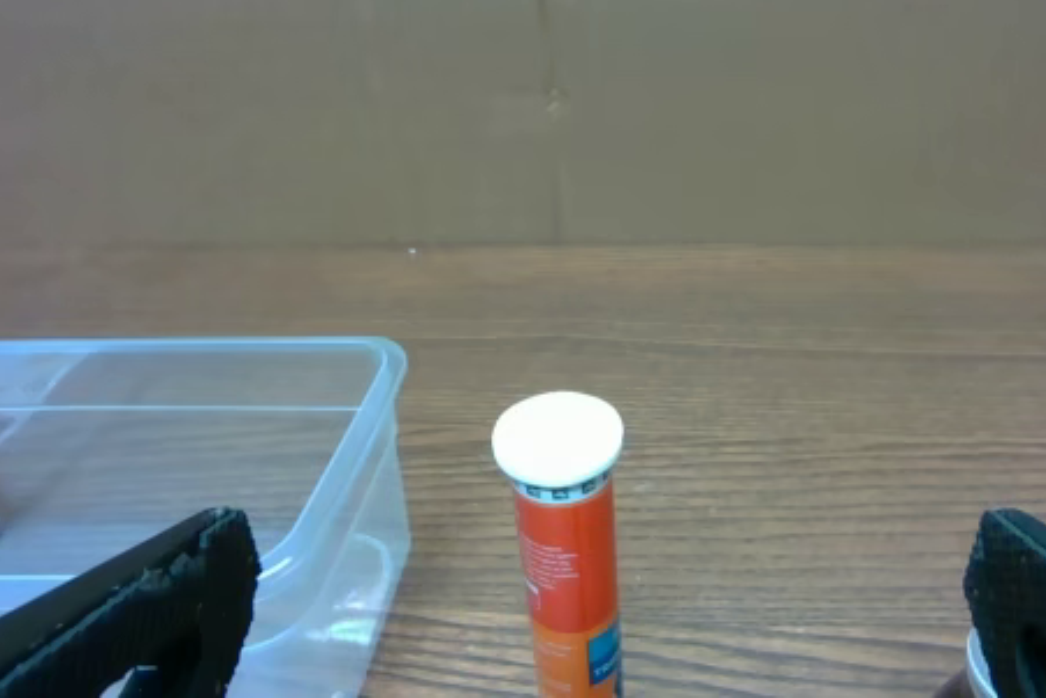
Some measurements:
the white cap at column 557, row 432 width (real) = 1.3 inches
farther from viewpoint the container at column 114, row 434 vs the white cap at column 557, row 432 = the container
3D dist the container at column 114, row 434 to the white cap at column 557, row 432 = 10.6 inches
